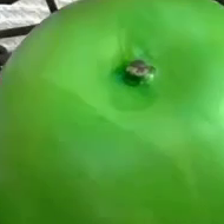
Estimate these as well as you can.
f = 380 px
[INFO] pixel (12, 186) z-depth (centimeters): 8
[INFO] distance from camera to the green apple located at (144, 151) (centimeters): 7
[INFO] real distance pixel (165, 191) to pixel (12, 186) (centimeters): 3
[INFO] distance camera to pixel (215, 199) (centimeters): 7
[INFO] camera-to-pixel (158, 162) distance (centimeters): 7
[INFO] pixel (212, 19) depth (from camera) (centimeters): 8
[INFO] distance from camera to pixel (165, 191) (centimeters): 7
